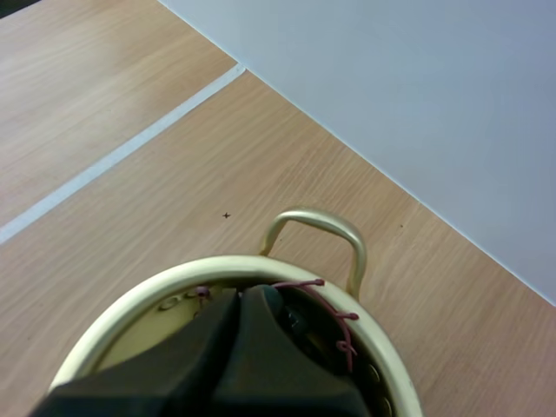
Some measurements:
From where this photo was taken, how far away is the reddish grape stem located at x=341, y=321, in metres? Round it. 0.16 m
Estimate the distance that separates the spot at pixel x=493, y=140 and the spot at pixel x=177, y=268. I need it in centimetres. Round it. 19 cm
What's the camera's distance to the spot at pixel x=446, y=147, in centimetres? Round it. 22 cm
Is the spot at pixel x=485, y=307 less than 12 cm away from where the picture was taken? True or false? false
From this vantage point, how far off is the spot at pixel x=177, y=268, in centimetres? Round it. 17 cm
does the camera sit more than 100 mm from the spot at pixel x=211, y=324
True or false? false
